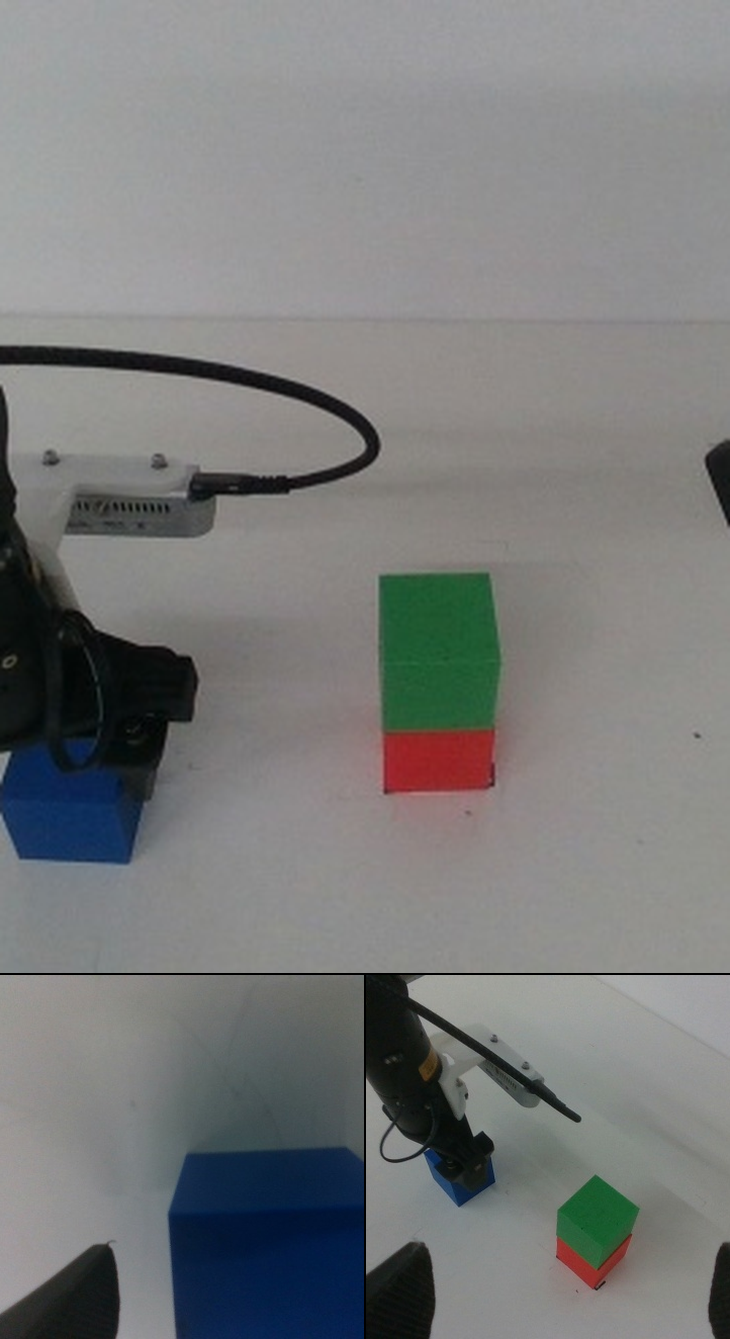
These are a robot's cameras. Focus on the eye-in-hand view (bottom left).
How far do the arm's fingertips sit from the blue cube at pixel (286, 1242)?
25 millimeters in a straight line.
